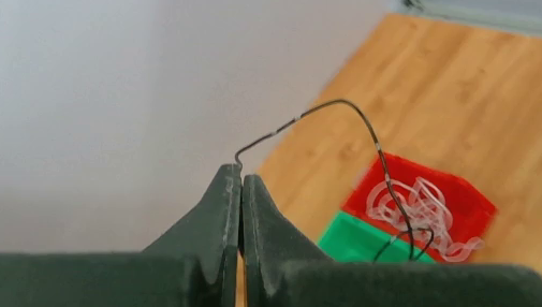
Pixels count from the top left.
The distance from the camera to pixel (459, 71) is 88 centimetres.
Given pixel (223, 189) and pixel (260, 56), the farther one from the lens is pixel (260, 56).
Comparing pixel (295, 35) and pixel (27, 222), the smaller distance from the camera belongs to pixel (27, 222).
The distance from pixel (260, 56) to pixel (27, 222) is 48 centimetres.
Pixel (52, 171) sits 67 centimetres from the camera.
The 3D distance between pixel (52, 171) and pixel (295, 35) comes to 51 centimetres.
